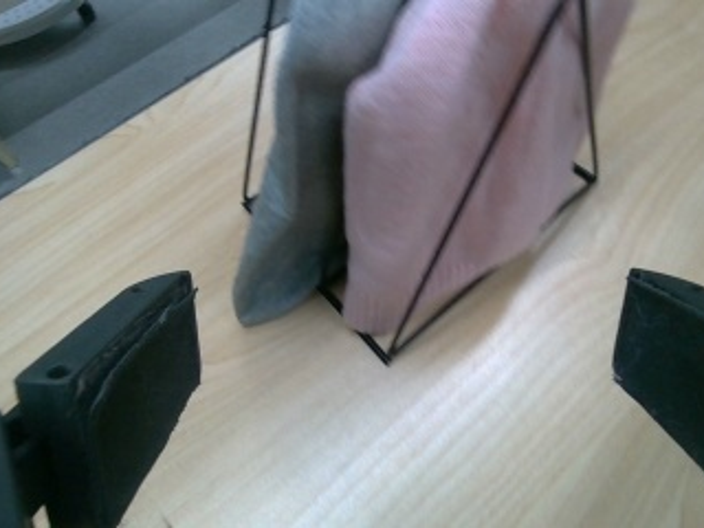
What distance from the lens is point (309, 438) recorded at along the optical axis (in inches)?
10.33

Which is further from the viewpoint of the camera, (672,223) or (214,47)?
(214,47)

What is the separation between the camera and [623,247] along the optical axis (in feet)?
0.969

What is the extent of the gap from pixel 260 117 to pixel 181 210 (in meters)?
0.103

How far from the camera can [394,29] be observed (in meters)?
0.175

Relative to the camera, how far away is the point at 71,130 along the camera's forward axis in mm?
1309

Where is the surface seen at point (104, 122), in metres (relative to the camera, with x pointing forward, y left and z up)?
(1.309, 0.679, 0.390)

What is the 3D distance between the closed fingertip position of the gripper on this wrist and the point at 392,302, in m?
0.138

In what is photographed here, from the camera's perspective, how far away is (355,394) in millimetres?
271

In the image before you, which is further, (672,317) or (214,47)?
(214,47)

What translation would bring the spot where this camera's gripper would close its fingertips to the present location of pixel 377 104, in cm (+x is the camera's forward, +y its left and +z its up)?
(5.5, 0.1, 6.4)

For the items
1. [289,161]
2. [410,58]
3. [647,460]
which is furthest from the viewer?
[647,460]

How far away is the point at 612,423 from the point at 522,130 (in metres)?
0.161

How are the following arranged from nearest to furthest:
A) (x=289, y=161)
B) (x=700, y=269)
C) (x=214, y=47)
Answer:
(x=289, y=161) < (x=700, y=269) < (x=214, y=47)

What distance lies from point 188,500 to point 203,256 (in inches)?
6.04

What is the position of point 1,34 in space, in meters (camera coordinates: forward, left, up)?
(1.427, 1.051, 0.689)

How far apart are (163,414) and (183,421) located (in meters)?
0.217

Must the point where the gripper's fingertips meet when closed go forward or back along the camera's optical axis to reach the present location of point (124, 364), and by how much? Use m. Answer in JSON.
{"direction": "back", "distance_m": 0.046}

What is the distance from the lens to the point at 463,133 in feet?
0.585

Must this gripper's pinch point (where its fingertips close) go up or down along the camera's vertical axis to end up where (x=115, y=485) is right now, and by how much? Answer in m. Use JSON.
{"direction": "down", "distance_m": 0.023}

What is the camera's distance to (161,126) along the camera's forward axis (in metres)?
0.404

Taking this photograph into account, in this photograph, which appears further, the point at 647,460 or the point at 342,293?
the point at 342,293

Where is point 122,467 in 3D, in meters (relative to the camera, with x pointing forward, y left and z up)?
(0.067, 0.033, -0.029)

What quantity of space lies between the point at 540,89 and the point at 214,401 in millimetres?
234

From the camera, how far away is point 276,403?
10.79 inches

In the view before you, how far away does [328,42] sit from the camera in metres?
0.169

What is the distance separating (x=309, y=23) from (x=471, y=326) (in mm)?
189
